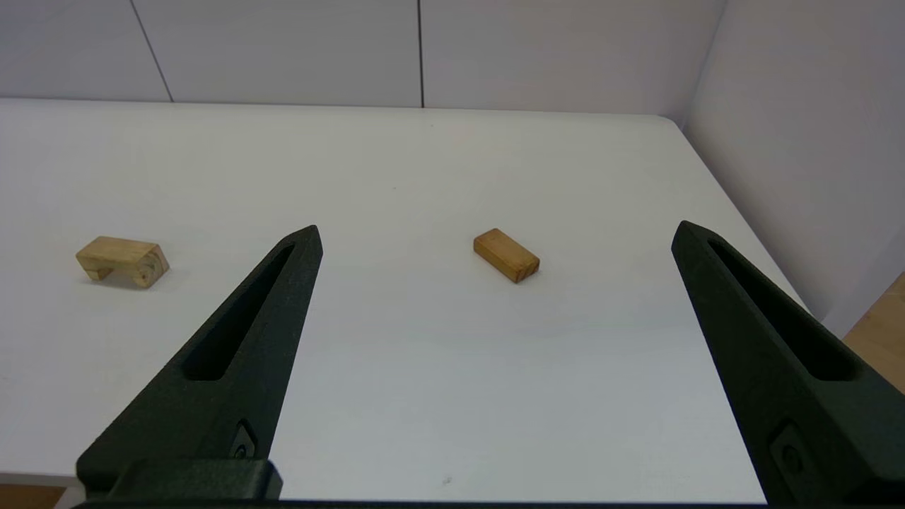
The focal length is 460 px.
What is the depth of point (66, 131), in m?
0.67
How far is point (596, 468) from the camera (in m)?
0.30
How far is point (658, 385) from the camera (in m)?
0.35
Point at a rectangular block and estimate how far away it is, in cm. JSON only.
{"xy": [506, 256], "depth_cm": 43.2}
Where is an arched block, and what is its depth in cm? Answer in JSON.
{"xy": [122, 261], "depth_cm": 41.1}
